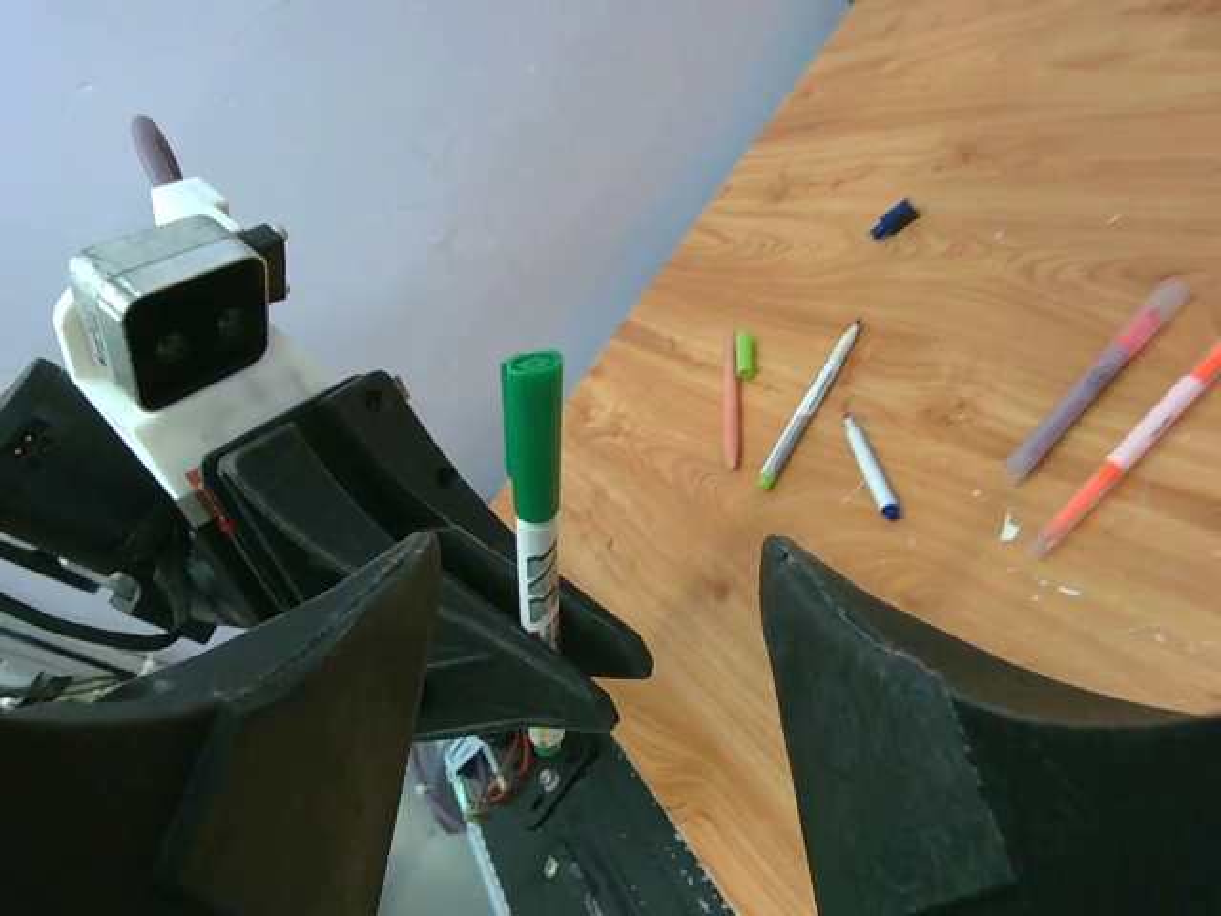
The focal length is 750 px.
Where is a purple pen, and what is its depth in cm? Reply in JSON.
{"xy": [1172, 294], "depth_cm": 34.9}
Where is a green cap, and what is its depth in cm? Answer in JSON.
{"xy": [531, 376], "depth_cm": 14.9}
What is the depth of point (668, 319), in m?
0.70
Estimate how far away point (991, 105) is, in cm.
52.5
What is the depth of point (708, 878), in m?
0.37
